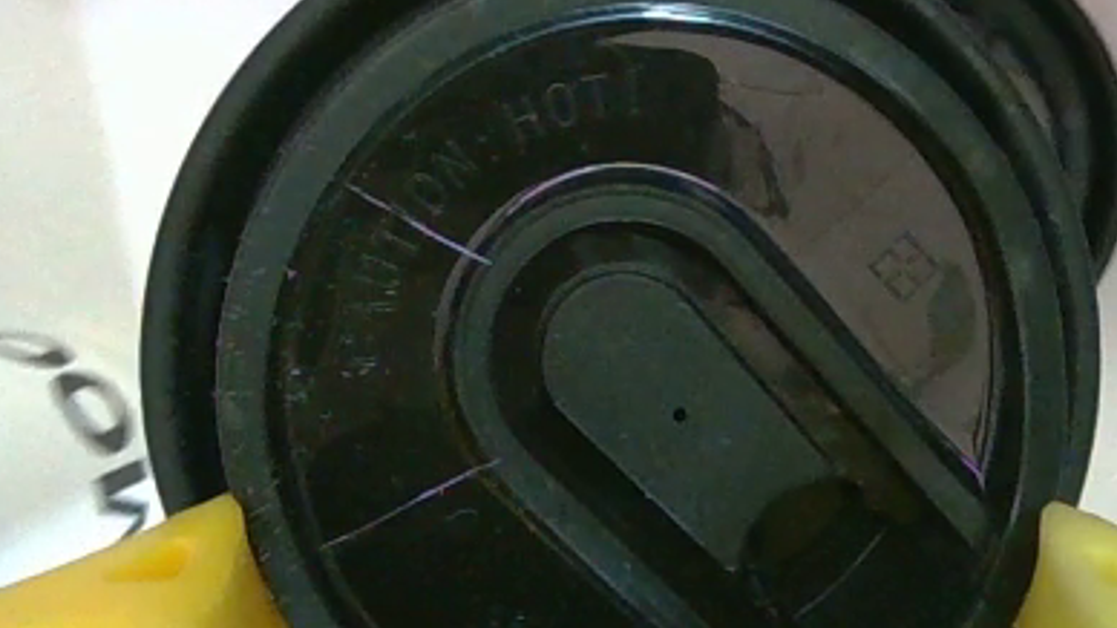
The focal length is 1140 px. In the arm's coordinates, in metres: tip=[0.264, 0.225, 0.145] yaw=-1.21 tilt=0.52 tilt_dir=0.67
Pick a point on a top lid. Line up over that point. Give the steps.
Top lid: pixel (623, 332)
Spot straight below the gripper: (649, 577)
Error right in the image ≈ -0.001 m
Error up in the image ≈ 0.021 m
Image right, in the arm's axes = (cos(yaw), sin(yaw)) = (cos(-1.21), sin(-1.21)) = (0.353, -0.936)
Image up, in the arm's axes = (-sin(yaw), cos(yaw)) = (0.936, 0.353)
Move = error right · image right + error up · image up = -0.001 · (0.353, -0.936) + 0.021 · (0.936, 0.353) = (0.019, 0.008) m
Goal = tip + move = (0.264, 0.225) + (0.019, 0.008) = (0.283, 0.233) m
Length of the move = √(0.019² + 0.008²) = 0.021 m
Lined up to begin with (within 0.02 m)? 0.021 ≥ 0.02, so no
